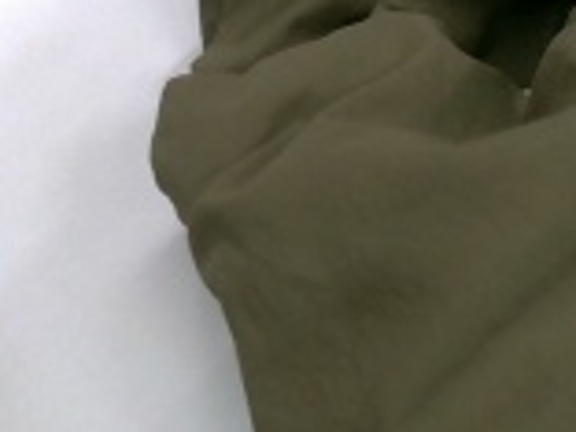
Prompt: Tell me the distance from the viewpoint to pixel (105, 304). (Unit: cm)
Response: The depth is 30.5 cm.

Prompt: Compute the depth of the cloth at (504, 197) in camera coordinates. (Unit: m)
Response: I'd say 0.175 m.

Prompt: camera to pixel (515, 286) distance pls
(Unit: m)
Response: Around 0.179 m.

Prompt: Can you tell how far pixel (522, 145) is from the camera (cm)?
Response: About 17.6 cm from the camera.

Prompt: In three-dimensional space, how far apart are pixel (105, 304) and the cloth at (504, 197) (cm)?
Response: Close to 17.8 cm.

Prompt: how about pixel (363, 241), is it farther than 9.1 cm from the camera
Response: Yes

